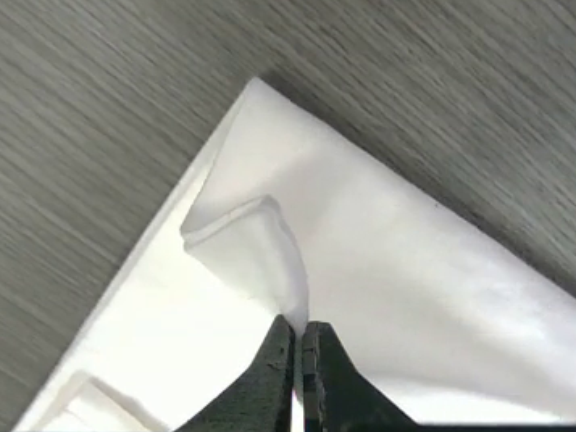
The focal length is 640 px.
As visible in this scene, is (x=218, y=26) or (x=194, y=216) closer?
(x=218, y=26)

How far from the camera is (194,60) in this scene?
182 mm

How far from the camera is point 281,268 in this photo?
19.9 cm

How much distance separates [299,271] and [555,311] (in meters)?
0.081

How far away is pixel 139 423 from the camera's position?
0.232 m

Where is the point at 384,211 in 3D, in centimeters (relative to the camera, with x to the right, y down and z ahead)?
(2.9, -0.1, 19.1)

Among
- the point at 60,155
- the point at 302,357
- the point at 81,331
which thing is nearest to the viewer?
the point at 302,357

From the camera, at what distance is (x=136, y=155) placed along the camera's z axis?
19.5cm

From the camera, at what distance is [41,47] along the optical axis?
186 mm

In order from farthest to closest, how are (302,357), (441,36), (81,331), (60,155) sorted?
1. (81,331)
2. (60,155)
3. (441,36)
4. (302,357)

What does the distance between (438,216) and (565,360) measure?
6.3 cm

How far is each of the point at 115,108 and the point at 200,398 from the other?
0.345ft

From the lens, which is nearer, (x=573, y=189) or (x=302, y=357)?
(x=302, y=357)

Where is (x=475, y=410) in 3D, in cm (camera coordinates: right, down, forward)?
(6.5, 6.7, 21.2)

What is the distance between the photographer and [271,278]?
0.200 m

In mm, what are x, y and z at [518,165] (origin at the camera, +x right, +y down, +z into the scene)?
(67, -15, 182)

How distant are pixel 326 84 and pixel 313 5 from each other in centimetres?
2.1

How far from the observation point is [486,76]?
174 mm

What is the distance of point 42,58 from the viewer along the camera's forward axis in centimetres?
18.7

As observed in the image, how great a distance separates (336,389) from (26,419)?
182 mm

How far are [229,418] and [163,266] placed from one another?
124mm

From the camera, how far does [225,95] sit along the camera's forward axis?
18.5 cm
